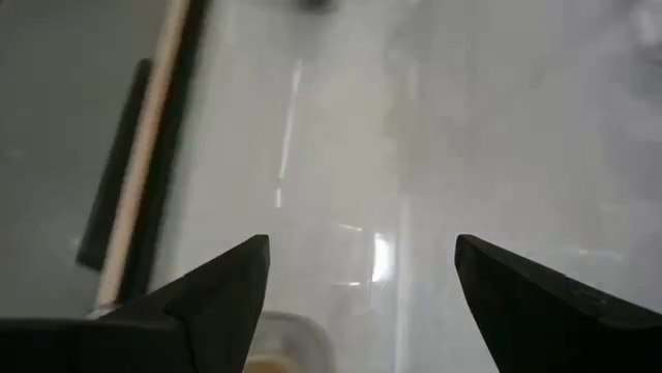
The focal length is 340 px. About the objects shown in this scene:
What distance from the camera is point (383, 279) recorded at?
0.33m

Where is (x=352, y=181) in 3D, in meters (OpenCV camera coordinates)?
(0.019, -0.009, 0.355)

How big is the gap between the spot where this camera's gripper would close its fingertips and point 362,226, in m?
0.23

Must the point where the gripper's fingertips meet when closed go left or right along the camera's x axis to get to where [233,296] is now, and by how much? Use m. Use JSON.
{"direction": "left", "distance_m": 0.034}

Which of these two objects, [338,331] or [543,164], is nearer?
[338,331]

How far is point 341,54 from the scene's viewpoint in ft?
1.30

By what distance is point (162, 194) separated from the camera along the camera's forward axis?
0.33 metres

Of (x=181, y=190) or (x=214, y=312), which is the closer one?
(x=214, y=312)

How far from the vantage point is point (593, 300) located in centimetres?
6.3

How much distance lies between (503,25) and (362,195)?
0.32 m

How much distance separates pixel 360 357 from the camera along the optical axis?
309 millimetres

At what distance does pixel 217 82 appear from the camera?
0.37m

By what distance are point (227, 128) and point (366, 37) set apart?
8.00 inches

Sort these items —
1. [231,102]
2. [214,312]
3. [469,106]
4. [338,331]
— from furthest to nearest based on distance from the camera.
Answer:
1. [469,106]
2. [231,102]
3. [338,331]
4. [214,312]

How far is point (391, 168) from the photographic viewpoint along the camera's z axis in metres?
0.37

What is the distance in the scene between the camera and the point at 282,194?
0.34 meters

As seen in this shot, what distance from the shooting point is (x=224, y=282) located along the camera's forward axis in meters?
0.07

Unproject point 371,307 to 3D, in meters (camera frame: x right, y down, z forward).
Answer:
(0.037, 0.113, 0.323)

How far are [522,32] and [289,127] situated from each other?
347mm

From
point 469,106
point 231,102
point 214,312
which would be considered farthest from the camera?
point 469,106

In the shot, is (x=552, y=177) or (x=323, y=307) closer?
(x=323, y=307)

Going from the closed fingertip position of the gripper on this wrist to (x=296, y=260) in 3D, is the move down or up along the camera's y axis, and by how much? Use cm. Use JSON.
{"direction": "down", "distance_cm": 4.9}

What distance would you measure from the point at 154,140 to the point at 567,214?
455mm

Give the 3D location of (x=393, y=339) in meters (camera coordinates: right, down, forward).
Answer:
(0.057, 0.142, 0.318)

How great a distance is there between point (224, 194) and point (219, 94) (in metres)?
0.11

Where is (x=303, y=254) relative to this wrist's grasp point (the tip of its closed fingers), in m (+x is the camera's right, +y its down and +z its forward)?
(-0.040, 0.043, 0.218)

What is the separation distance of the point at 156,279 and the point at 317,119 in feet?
0.73
